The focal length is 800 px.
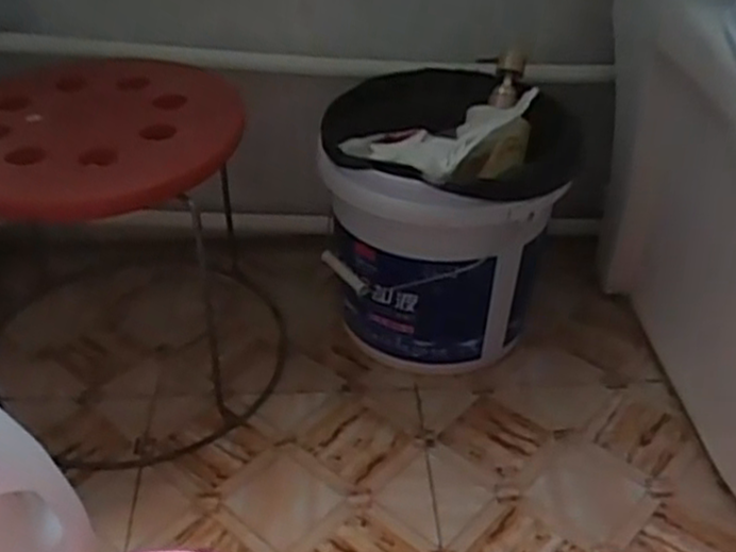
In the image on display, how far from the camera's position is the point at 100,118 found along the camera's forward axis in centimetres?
76.4

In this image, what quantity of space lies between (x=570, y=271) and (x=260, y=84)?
48.5 cm

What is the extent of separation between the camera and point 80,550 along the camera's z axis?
2.180 feet

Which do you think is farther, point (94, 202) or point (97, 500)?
point (97, 500)

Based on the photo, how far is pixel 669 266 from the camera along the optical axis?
0.886m

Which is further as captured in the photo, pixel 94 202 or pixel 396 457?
pixel 396 457

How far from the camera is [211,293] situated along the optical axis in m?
1.025

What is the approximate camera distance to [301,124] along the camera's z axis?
38.01 inches

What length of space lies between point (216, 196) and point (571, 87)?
1.466 feet

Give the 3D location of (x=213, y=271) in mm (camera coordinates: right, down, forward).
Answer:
(-205, -6, 1056)

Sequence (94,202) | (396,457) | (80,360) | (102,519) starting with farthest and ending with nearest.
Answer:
(80,360)
(396,457)
(102,519)
(94,202)

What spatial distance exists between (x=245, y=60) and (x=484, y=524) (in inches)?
22.72

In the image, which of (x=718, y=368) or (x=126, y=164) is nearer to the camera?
(x=126, y=164)

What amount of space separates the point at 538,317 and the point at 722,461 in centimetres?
29.1

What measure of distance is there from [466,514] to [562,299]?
1.290ft

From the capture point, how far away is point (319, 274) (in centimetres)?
101.6

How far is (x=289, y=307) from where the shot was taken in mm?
998

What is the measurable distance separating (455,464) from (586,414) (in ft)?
0.544

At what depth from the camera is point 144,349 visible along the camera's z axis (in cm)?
94.6

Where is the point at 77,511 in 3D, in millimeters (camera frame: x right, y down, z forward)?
(-246, 199, 656)

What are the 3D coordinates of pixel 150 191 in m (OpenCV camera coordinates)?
(-0.186, -0.072, 0.681)

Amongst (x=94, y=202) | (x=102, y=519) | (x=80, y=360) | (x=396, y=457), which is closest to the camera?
(x=94, y=202)

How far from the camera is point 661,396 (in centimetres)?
90.8
